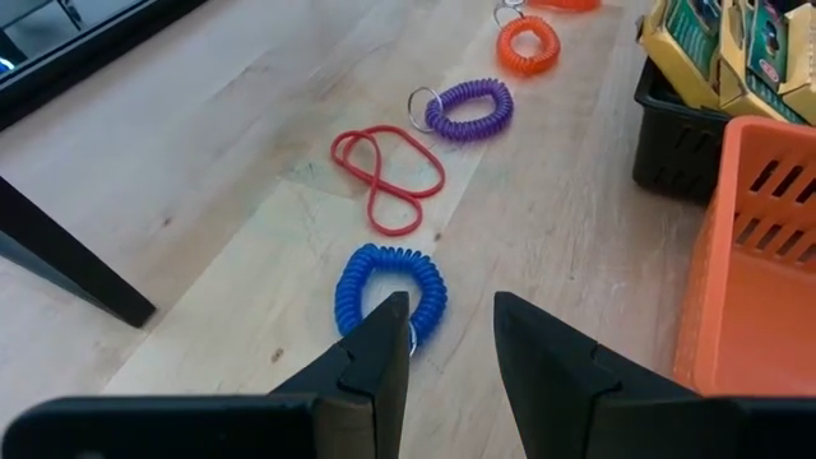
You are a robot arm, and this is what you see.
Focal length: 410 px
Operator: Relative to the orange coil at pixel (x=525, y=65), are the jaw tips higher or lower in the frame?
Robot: lower
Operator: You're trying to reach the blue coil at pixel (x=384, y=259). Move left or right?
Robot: left
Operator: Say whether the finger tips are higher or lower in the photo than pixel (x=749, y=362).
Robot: higher
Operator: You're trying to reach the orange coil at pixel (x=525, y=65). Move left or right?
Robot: right
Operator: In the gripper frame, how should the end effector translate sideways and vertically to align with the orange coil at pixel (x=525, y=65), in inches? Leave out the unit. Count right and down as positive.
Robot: (2.4, -2.6)
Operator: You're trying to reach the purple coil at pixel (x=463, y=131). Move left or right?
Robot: right
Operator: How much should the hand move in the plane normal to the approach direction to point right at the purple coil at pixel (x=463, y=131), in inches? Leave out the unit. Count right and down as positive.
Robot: (0.7, -1.2)
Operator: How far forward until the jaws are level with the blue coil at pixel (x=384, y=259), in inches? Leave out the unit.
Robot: 2.5
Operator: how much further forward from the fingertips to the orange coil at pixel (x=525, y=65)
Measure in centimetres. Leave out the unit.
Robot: 18.6
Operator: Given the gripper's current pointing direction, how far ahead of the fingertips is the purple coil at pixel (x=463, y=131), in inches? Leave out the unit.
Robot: 5.3
